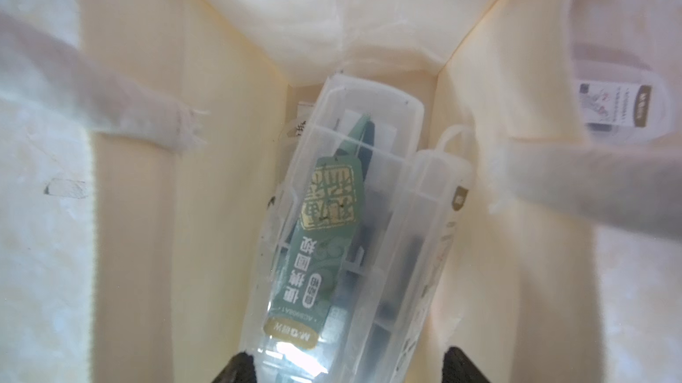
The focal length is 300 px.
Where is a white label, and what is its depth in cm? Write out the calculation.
Location: (615, 104)
Edge pixels: (611, 125), (614, 82)
Apparent size = √((614 − 611)² + (125 − 82)²) = 43 px
Real size ≈ 2.6 cm
Depth = focal length × real size ÷ apparent size = 300 × 2.6 ÷ 43 = 18.1 cm
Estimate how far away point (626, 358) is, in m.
0.211
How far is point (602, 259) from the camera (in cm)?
20.7
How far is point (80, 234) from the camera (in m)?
0.214
